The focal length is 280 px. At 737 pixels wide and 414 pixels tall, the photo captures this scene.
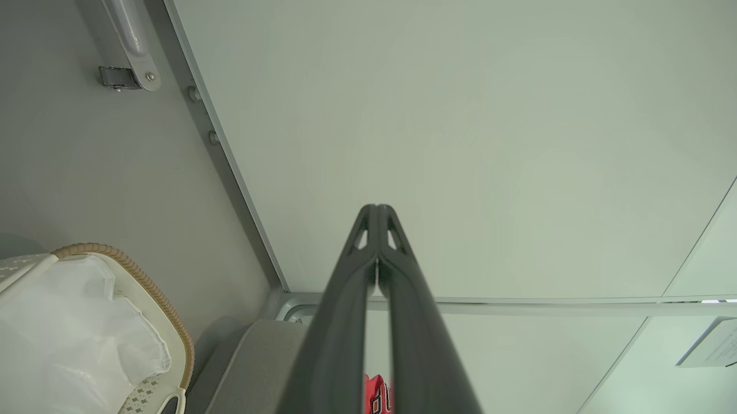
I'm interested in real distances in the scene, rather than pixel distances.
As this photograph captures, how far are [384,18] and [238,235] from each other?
66.4 centimetres

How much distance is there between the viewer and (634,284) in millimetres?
738

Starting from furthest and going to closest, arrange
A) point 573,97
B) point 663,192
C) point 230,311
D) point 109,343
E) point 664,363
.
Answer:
1. point 664,363
2. point 230,311
3. point 663,192
4. point 573,97
5. point 109,343

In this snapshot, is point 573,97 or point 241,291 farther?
point 241,291

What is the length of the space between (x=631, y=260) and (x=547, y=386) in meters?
0.72

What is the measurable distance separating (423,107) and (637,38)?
37.2cm

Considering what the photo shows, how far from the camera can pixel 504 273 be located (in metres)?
0.78

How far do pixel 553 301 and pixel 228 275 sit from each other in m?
0.93

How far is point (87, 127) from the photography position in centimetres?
42.4

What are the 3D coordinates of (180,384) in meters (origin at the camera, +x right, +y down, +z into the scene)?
(-0.302, 0.300, 0.423)

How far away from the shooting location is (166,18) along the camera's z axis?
573mm

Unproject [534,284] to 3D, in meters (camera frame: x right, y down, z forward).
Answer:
(0.470, 0.250, 0.789)

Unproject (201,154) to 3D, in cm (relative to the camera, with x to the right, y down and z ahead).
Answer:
(-41.3, -10.5, 67.3)

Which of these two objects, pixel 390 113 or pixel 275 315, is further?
pixel 275 315

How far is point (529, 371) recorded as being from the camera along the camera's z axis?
1.04m

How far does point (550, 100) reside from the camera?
1.697 feet

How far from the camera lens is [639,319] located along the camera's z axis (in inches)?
32.36

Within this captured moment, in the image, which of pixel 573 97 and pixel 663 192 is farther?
pixel 663 192

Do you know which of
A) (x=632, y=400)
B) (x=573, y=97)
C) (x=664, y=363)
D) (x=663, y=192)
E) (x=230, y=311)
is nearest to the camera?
(x=573, y=97)

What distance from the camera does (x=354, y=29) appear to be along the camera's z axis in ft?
1.63

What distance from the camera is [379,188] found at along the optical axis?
0.68 m

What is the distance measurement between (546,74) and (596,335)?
0.89 metres

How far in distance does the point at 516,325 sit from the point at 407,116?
782 millimetres
